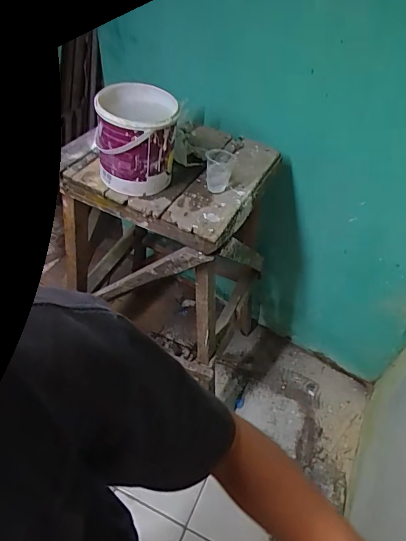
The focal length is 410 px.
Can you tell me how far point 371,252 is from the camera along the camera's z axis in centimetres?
135.5

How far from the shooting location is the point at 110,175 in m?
0.961

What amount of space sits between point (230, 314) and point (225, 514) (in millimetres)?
672

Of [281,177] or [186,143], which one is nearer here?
[186,143]

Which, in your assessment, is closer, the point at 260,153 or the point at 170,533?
the point at 260,153

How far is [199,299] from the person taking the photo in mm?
1094

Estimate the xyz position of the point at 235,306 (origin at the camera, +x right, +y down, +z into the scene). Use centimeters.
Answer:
(11.4, 12.7, 141.4)

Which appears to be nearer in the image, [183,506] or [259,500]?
[259,500]

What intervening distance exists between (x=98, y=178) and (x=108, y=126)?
162 millimetres

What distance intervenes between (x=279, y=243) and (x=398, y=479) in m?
0.835

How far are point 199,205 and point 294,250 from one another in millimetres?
656

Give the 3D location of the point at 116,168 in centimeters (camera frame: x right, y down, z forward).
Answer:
(-19.8, -23.3, 93.0)

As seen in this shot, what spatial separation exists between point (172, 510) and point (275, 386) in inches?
24.44

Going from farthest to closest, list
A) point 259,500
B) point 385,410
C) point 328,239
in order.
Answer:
point 328,239 > point 385,410 > point 259,500

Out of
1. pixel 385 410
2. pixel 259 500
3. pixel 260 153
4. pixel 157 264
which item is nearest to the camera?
pixel 259 500

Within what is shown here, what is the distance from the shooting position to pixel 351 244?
1.377 metres

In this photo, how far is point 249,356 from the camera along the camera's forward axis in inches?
70.79

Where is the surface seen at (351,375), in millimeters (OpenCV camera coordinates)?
(635, 451, 1744)

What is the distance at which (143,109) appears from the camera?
882 millimetres

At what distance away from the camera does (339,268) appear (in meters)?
1.457

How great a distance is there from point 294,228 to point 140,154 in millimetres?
727

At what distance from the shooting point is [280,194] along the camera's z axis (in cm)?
133.8

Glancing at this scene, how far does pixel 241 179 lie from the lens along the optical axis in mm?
1080
